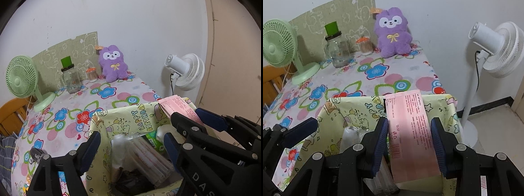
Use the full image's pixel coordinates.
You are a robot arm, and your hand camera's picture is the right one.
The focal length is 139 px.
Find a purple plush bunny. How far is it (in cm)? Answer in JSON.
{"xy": [393, 33], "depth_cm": 49.0}
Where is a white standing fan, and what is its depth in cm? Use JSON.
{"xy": [495, 51], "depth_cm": 52.0}
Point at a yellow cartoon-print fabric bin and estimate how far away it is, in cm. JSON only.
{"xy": [334, 109], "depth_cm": 20.1}
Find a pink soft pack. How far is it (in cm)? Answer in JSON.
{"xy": [410, 130], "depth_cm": 11.7}
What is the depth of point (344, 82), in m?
0.422
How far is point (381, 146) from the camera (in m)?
0.090
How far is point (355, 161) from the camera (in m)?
0.064
